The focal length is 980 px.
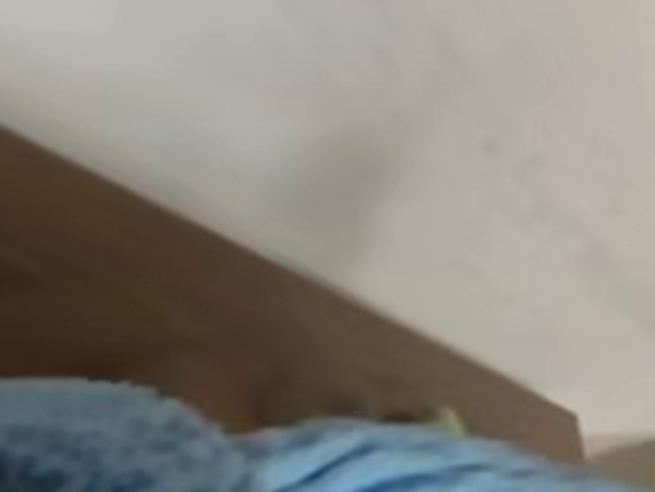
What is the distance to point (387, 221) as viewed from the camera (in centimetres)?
60.7

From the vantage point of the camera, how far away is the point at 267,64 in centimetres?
45.2

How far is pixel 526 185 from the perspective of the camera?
60.0cm

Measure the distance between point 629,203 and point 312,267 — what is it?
0.694 ft

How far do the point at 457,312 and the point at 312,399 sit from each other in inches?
8.46

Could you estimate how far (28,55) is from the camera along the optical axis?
1.327ft

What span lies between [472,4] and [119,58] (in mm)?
159

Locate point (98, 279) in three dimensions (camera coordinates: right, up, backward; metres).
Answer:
(-0.106, -0.015, -0.443)

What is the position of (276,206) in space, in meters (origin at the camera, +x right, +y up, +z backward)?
(-0.030, 0.022, -0.559)

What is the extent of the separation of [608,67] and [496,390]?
1.289 ft

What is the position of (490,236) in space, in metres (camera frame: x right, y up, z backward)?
(0.105, 0.005, -0.653)

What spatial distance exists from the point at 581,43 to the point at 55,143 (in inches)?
10.09

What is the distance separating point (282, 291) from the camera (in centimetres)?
58.3

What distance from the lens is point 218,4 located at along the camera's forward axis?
0.412 metres

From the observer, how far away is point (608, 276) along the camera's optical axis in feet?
2.452

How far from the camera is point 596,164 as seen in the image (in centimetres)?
59.3

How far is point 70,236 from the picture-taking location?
0.435 m
